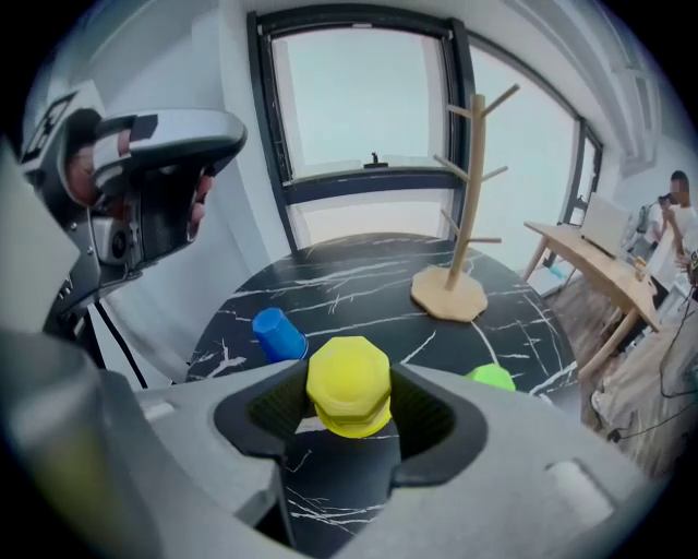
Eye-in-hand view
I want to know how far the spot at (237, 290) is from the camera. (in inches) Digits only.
16.5
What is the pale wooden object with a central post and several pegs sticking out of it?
A wooden mug tree
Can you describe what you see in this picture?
My gripper is holding a yellow cup over a round black table with white veining, where a blue cup, a green item and a wooden rack with pegs also stand, with windows behind and people near a desk to the right.
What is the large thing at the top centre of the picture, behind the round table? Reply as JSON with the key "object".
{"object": "window"}
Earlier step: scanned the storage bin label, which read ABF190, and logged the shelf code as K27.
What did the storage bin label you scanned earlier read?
ABF190
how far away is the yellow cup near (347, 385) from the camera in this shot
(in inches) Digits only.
3.0
